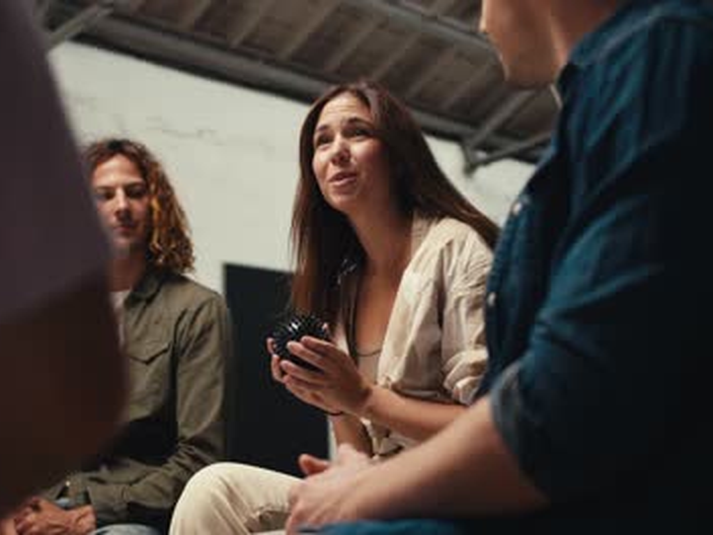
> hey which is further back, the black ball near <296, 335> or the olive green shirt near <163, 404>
That would be the olive green shirt.
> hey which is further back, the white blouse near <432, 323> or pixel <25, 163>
That would be the white blouse near <432, 323>.
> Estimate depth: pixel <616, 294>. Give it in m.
Somewhere near 1.482 metres.
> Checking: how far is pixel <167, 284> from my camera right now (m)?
Somewhere near 2.929 metres.
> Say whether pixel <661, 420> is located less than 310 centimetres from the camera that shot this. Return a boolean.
True
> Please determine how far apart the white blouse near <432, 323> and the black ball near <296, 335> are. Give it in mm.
Approximately 272 millimetres.
